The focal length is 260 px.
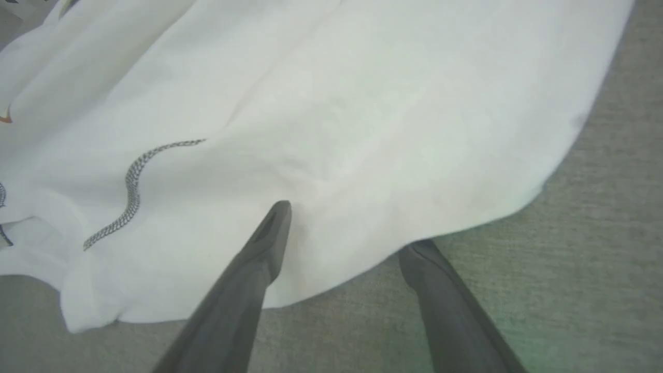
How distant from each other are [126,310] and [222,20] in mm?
172

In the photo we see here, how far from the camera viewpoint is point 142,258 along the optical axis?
137 mm

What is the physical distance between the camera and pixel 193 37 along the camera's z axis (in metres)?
0.151

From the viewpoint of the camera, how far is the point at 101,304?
0.138m

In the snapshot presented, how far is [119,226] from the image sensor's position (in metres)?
0.145

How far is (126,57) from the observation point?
17.3cm

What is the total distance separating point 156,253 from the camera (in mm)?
135

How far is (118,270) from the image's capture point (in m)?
0.140

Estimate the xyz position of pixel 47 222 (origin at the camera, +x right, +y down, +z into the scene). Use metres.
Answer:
(-0.182, 0.023, 0.155)

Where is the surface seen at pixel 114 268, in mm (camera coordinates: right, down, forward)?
(-124, 47, 141)

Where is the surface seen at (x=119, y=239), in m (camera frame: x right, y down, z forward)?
(-0.122, 0.031, 0.144)

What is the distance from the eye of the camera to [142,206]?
141mm

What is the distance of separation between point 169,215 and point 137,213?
0.078 ft

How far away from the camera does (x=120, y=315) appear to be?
13.8 cm
